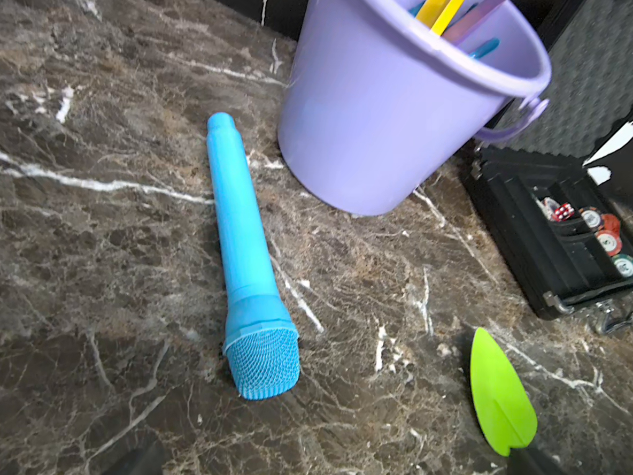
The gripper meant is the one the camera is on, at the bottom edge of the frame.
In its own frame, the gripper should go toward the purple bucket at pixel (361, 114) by 2.1cm right and 5.8cm up.
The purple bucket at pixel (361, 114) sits 26.1cm from the camera.
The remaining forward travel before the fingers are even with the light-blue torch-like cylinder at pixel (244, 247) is 16.8cm.
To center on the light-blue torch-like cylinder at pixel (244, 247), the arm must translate left.
